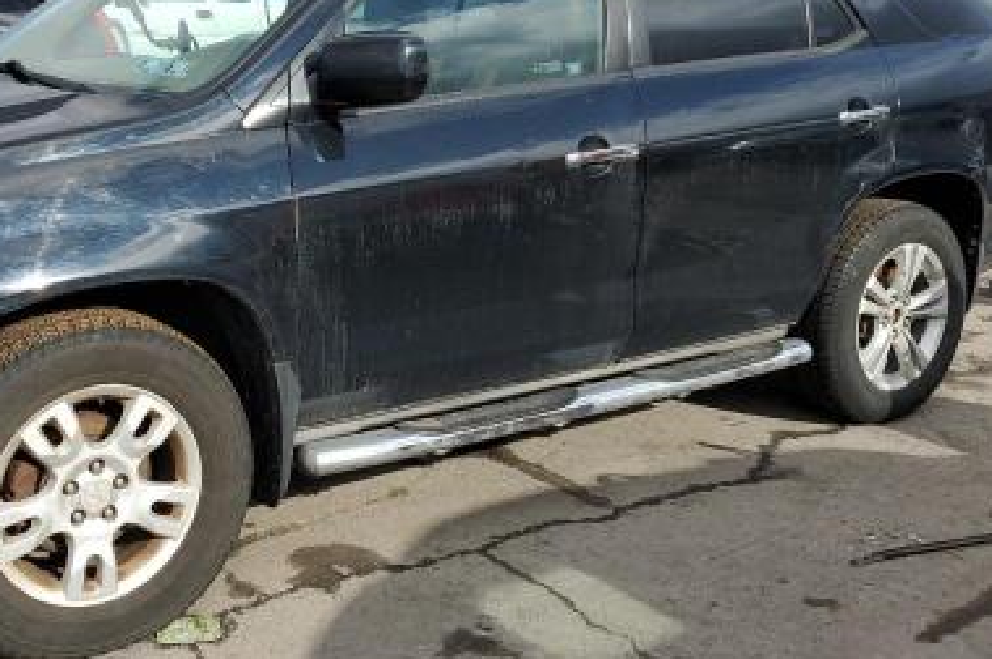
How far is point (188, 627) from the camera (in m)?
3.168
